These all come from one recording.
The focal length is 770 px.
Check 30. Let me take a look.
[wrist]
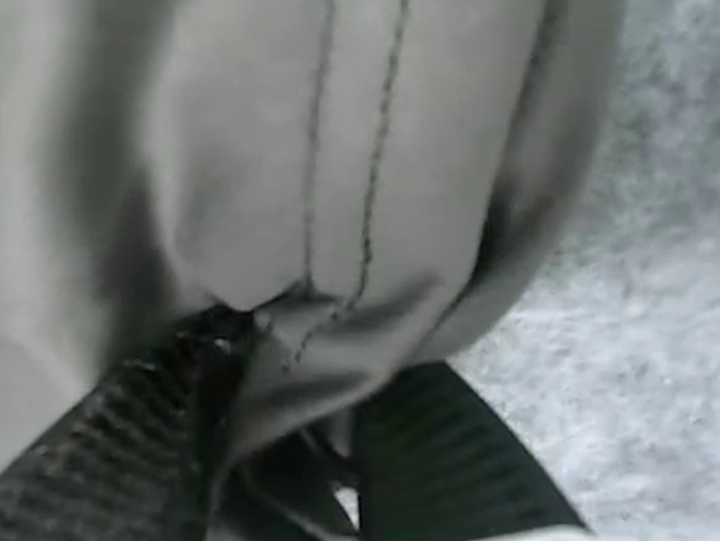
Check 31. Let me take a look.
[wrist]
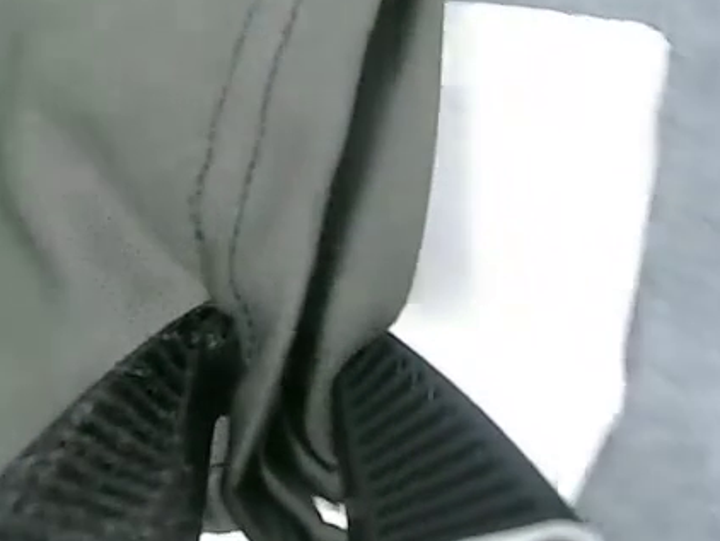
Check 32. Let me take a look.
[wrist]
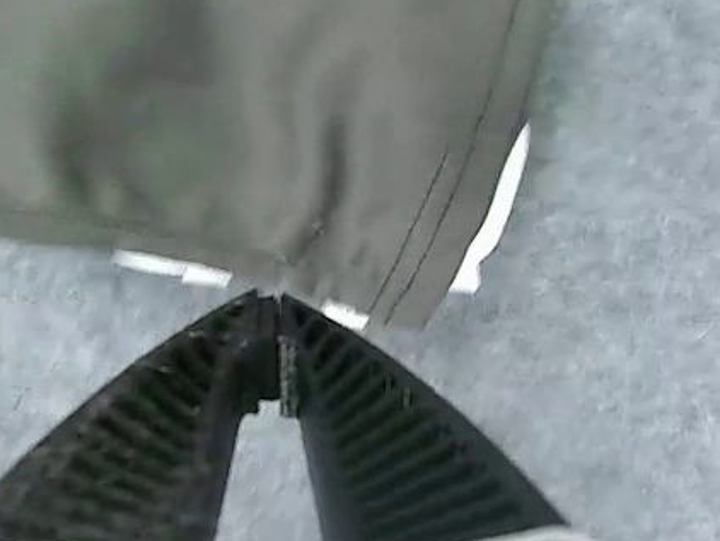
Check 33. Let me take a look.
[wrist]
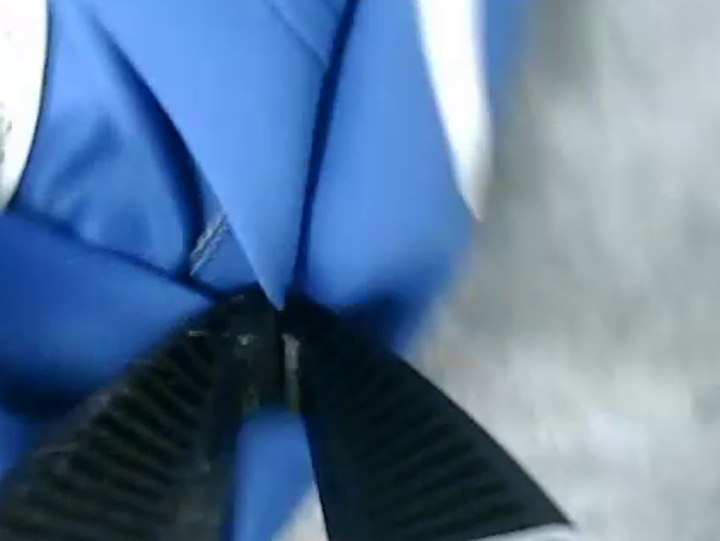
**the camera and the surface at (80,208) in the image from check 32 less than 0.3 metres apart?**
Yes.

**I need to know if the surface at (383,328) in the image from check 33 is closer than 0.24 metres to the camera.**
Yes.

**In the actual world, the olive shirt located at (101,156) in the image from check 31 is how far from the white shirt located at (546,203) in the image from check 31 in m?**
~0.106 metres.

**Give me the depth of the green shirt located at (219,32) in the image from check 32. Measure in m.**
~0.205 metres.

